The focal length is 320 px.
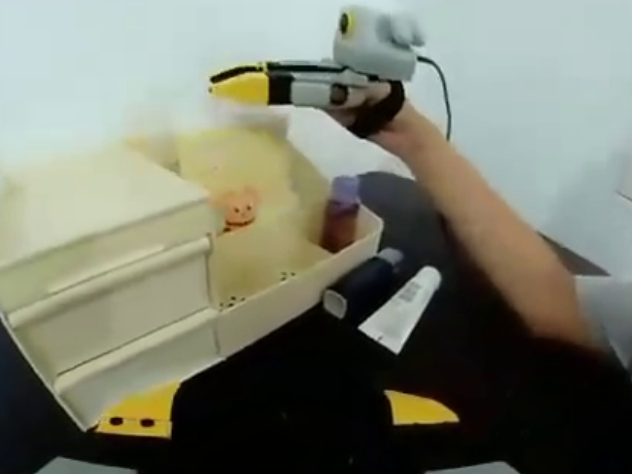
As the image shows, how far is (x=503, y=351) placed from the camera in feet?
0.906

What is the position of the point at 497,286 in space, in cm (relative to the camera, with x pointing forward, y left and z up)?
(30.3, -19.6, -5.0)

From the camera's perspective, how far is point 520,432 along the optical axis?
0.193 meters

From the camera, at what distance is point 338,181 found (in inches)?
12.85

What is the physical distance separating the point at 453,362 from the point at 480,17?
23.65 inches

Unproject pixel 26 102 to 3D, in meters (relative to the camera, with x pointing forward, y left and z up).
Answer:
(0.199, 0.278, 0.140)

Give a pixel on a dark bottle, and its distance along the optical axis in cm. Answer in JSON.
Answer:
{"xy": [360, 286], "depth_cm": 30.9}

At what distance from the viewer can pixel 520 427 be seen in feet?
0.646

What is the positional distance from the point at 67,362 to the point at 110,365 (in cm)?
2.9

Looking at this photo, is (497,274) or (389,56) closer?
(389,56)

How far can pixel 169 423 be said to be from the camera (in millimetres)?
74

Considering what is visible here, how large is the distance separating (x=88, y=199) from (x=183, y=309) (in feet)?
0.309

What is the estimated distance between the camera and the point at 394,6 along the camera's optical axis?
55.0cm

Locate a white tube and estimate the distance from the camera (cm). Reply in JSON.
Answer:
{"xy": [398, 309], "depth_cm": 30.4}

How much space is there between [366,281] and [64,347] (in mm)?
265

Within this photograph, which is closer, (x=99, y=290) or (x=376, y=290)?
(x=99, y=290)

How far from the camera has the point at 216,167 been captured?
0.308 meters

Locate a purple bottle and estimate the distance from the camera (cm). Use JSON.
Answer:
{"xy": [342, 207], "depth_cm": 33.0}

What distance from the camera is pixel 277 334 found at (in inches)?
10.89

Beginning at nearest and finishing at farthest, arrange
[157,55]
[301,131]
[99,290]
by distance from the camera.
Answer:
[99,290] < [157,55] < [301,131]
